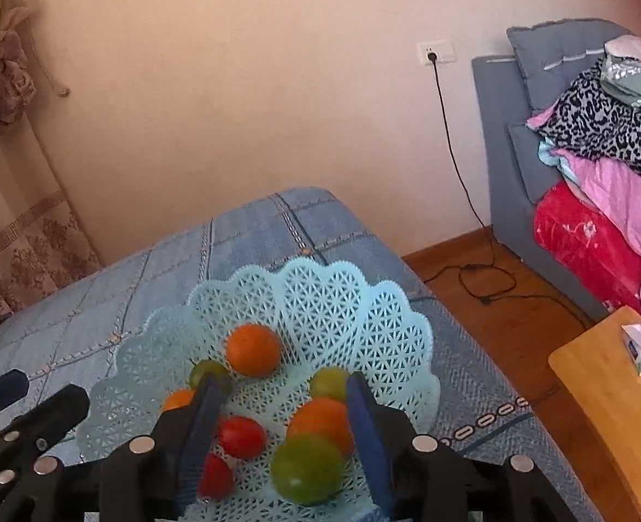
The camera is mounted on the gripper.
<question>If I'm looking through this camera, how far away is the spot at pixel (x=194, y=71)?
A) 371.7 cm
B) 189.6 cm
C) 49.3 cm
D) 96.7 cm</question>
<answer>D) 96.7 cm</answer>
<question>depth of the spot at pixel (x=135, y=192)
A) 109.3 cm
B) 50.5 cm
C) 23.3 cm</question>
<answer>A) 109.3 cm</answer>
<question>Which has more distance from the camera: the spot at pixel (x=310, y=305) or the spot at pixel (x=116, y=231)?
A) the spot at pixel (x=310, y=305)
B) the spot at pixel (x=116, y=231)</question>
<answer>B) the spot at pixel (x=116, y=231)</answer>
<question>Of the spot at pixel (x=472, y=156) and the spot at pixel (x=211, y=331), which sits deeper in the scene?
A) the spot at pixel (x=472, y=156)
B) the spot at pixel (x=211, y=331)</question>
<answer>A) the spot at pixel (x=472, y=156)</answer>
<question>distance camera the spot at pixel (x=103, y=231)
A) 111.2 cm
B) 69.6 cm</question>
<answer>A) 111.2 cm</answer>
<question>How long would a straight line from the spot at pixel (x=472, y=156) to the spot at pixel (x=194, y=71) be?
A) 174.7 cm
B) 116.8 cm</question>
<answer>B) 116.8 cm</answer>
